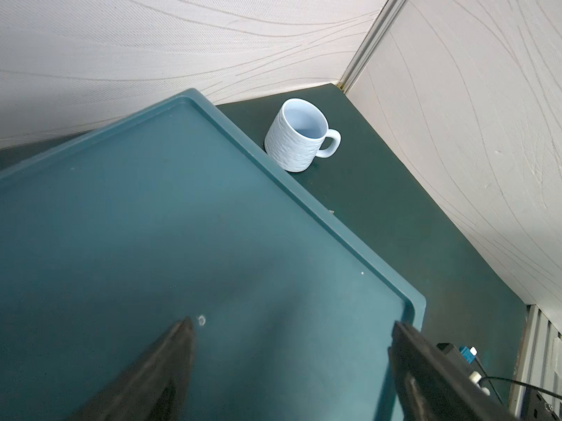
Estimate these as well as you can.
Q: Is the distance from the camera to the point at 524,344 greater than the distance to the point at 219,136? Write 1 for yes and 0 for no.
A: 1
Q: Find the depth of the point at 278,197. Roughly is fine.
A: 15 cm
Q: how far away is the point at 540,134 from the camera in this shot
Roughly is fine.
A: 43 cm
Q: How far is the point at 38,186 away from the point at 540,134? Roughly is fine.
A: 71 cm
